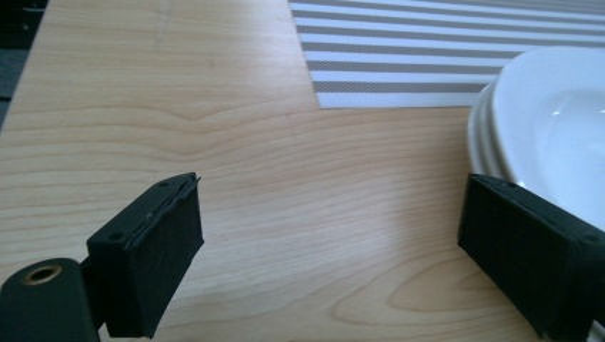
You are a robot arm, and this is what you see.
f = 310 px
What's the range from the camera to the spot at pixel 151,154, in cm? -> 16.2cm
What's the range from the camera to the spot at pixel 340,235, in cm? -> 15.6cm
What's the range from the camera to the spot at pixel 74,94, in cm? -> 17.4cm
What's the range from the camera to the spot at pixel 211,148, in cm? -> 17.1cm
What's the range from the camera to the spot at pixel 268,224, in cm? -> 15.3cm
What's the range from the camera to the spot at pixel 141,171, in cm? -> 15.6cm
